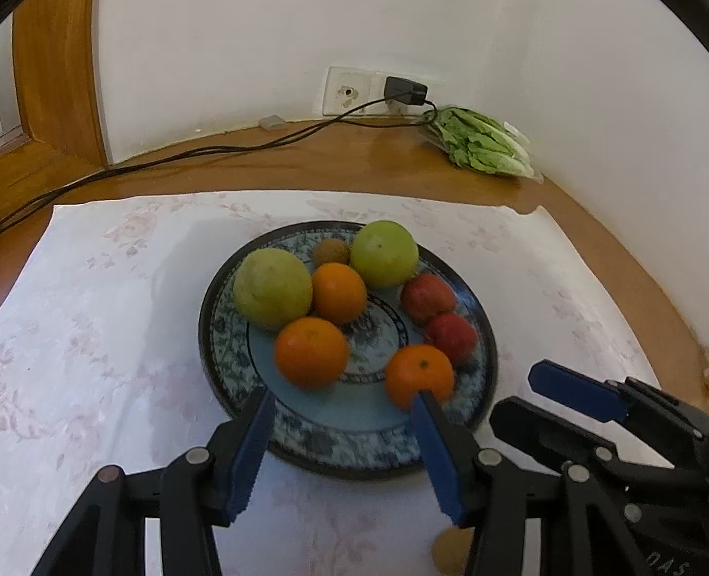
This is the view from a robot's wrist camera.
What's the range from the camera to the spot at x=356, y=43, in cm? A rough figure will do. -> The depth is 39 cm.
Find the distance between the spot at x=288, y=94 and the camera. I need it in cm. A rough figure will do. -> About 40 cm from the camera.
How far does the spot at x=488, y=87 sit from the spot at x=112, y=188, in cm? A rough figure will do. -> Straight line: 75 cm.
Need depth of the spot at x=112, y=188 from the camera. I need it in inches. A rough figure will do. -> 10 in from the camera.
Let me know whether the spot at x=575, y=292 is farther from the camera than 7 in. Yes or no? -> yes
